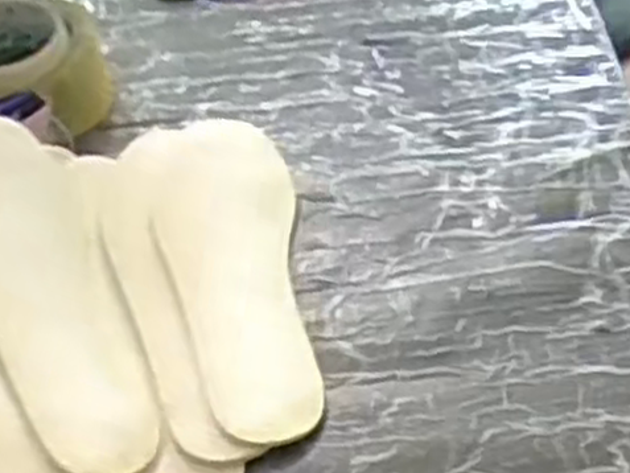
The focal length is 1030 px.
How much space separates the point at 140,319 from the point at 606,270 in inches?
11.20

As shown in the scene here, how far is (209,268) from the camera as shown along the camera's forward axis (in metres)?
0.648

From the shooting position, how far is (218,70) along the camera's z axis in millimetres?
795

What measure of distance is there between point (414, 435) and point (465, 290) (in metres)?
0.105

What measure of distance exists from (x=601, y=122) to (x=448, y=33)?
0.477ft

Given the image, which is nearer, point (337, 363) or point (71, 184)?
point (337, 363)

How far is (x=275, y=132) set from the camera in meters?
0.743

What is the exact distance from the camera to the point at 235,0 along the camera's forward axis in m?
0.845

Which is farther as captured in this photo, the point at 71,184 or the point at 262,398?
the point at 71,184

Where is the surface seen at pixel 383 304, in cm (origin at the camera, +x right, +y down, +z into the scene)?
(4.2, 4.2, 63.4)

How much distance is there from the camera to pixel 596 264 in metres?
0.634

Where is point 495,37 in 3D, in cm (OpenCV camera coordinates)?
(13.7, -15.1, 77.8)

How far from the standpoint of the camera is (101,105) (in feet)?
2.489

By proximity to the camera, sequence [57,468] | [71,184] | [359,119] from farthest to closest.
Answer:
[359,119] → [71,184] → [57,468]

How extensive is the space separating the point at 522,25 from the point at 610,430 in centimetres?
35.0

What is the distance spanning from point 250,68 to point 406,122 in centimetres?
13.6

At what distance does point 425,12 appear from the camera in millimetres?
812

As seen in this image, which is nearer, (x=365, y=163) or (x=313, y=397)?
(x=313, y=397)

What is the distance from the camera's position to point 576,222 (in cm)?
65.2

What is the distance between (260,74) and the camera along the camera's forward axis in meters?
0.786

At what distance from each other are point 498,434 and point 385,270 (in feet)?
0.450

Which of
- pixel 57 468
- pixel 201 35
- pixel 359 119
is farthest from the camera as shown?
pixel 201 35

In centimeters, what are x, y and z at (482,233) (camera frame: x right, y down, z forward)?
(10.9, -0.2, 66.8)
